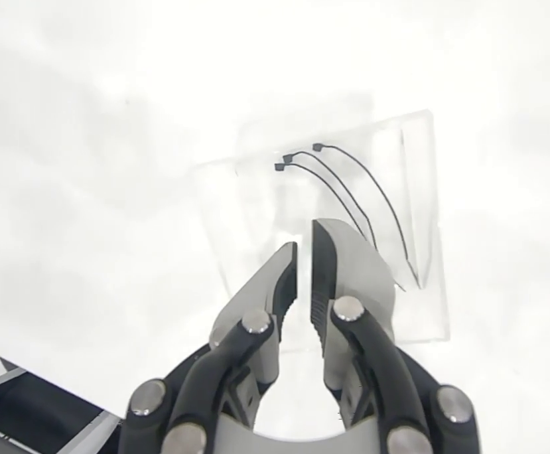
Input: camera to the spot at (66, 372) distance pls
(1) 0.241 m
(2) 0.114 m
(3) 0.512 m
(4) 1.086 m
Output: 1
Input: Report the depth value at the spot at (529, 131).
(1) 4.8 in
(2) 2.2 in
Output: 1
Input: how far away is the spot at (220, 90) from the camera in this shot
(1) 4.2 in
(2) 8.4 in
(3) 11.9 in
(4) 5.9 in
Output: 4
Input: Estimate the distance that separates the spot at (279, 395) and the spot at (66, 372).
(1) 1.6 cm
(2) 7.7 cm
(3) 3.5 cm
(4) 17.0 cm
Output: 4
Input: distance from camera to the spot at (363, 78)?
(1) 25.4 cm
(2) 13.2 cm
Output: 2
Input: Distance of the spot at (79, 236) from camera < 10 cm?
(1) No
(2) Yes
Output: 1
